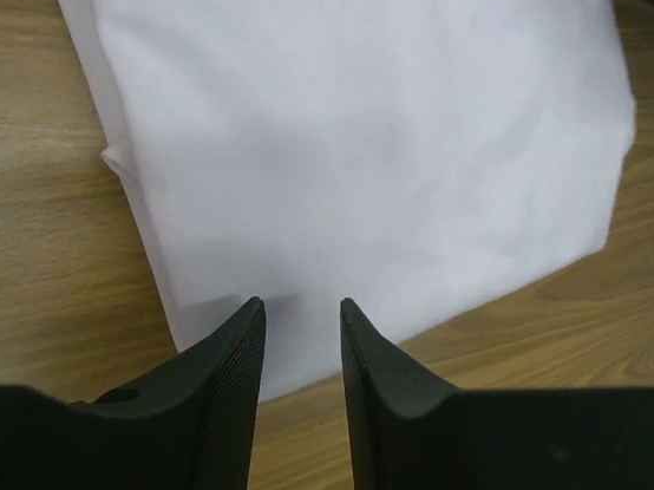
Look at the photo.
Is it the spot at column 53, row 161 or the spot at column 326, row 437 that's farther from the camera? Tell me briefly. The more distant is the spot at column 326, row 437.
Compute the depth of the spot at column 407, row 248 in camera coordinates. Tell me briefly. Roughly 193 mm.
i need the depth for the spot at column 21, row 334
Tell me briefly. Estimated at 150 mm.
What is the depth value of the spot at column 167, row 168? Tell me briefly. About 153 mm from the camera.
Depth-wise, the spot at column 116, row 177 or the spot at column 485, row 31: which comes first? Tell me briefly. The spot at column 116, row 177 is nearer the lens.
